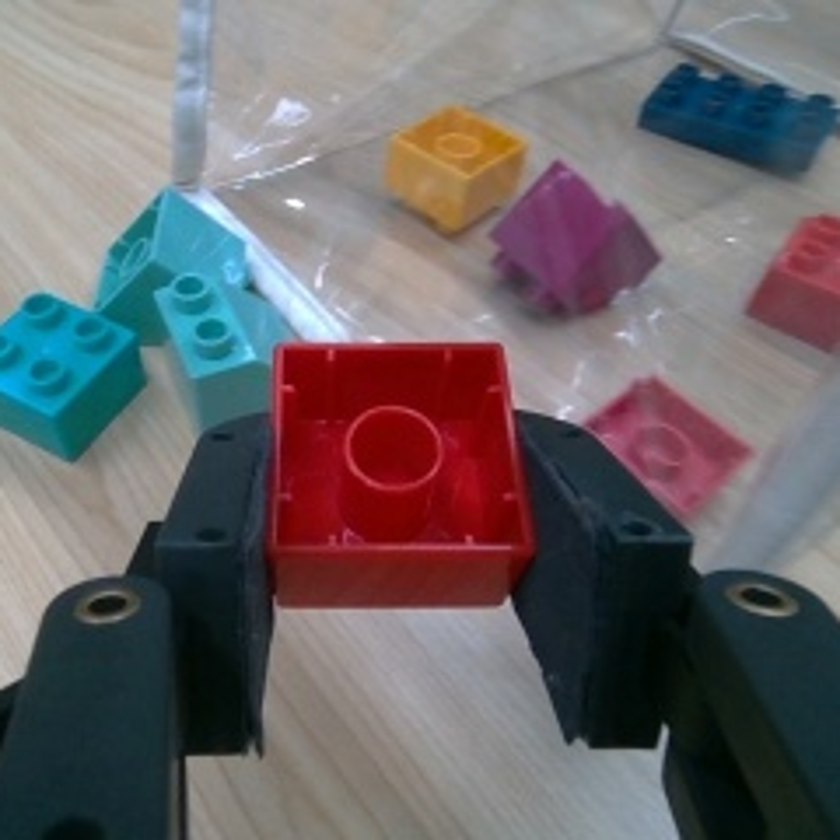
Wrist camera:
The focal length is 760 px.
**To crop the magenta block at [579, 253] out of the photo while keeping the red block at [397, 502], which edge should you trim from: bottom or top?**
Top

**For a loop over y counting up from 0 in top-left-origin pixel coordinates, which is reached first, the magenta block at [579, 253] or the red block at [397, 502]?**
The magenta block

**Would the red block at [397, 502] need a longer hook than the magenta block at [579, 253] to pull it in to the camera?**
No

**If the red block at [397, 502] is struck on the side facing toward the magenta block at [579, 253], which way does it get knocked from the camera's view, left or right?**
Left

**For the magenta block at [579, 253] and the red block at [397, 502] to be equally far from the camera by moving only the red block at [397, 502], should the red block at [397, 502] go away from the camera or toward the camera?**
Away from the camera

